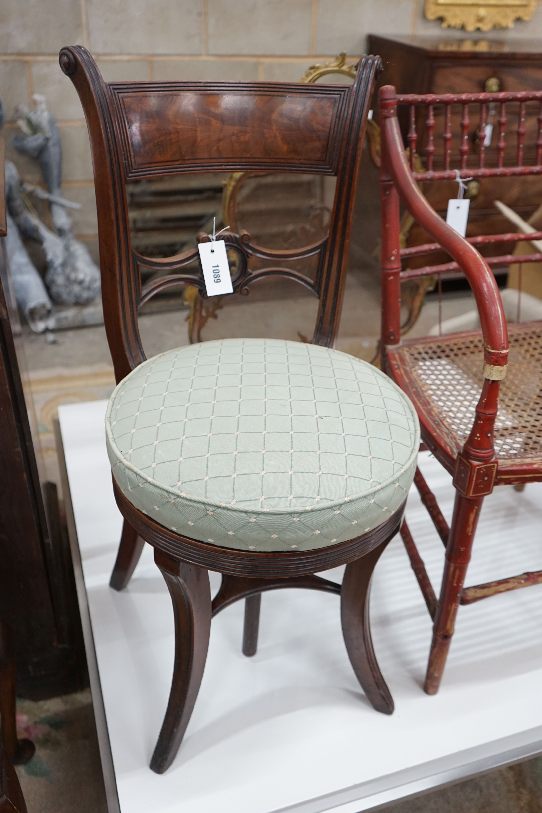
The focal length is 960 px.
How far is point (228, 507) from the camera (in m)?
0.944
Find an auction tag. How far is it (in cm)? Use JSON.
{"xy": [215, 267], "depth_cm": 122.1}
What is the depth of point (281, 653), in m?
1.314
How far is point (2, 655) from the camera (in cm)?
116.3
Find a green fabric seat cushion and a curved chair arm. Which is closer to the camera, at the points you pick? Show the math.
Green fabric seat cushion: at (262, 444), depth ≈ 99.3 cm
Curved chair arm: at (447, 241), depth ≈ 112.8 cm
Compare the depths: 99.3 < 112.8
Closer: green fabric seat cushion
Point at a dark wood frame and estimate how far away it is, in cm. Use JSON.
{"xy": [176, 149], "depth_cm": 120.7}
